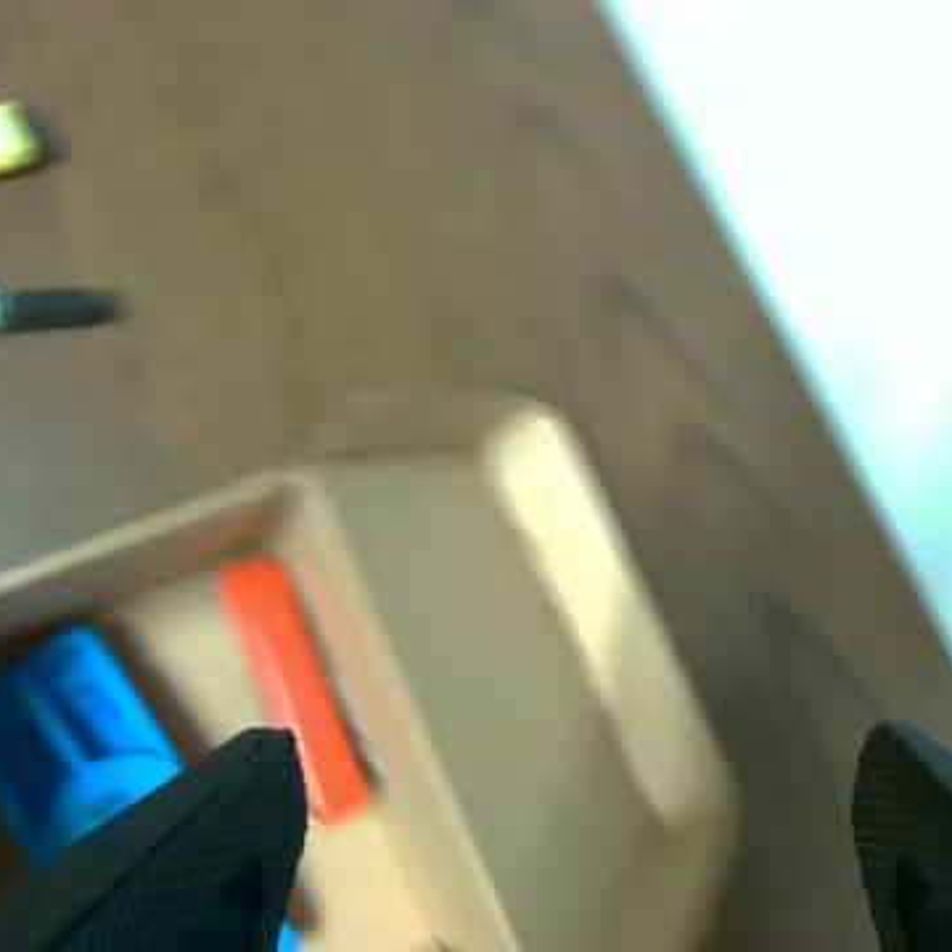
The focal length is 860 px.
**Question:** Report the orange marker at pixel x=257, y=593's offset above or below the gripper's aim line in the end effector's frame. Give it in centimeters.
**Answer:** Move 10.9 centimeters down.

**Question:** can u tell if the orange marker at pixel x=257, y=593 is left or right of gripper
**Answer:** From what I can see, left.

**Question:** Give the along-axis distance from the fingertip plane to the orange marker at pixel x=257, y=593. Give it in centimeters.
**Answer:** Roughly 20.9 centimeters.

